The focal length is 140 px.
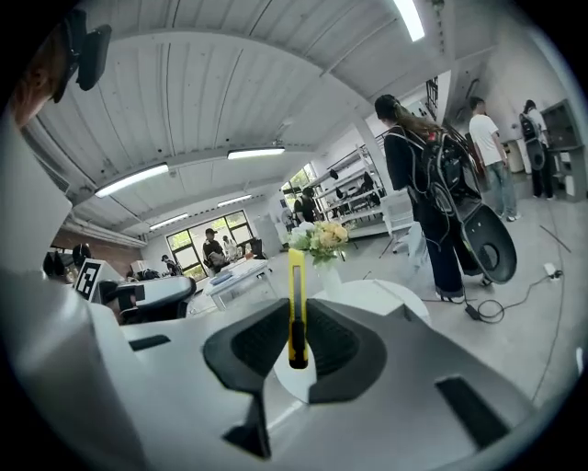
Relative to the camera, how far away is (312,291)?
1.924 meters

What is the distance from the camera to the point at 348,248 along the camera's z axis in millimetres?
2902

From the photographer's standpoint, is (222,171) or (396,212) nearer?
(396,212)

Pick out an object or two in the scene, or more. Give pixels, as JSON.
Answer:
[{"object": "yellow utility knife", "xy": [295, 309]}]

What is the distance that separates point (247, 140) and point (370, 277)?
314.4 centimetres

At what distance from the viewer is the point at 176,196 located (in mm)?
2833

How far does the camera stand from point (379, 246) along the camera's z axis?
7.582 feet

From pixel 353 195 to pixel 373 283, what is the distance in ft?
9.302

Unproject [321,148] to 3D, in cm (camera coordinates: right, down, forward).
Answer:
(62.2, -226.8, 340.8)

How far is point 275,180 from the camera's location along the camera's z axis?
4.740 metres

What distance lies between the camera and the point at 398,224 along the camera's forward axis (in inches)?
60.79

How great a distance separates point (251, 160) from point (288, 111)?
1.527 m

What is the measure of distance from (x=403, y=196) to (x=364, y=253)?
1.226 m

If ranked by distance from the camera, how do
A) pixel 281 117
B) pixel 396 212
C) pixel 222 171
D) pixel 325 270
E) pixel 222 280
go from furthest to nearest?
pixel 222 171
pixel 281 117
pixel 396 212
pixel 222 280
pixel 325 270

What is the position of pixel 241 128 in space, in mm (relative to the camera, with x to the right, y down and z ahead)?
(-979, -1774, 1942)

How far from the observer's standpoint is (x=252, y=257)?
2.351 m

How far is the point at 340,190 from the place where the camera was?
2999mm

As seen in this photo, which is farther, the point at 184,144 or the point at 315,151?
the point at 315,151
